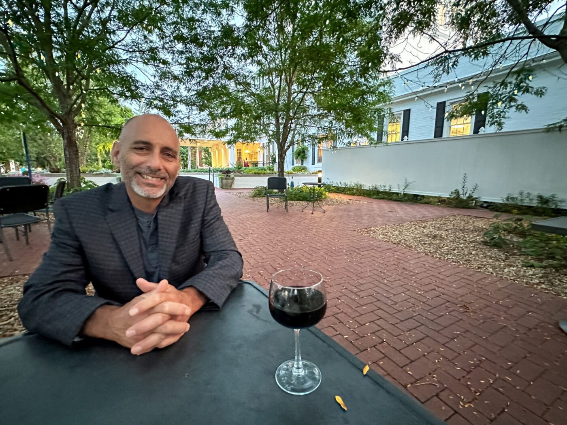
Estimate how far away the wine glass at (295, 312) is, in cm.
75.3
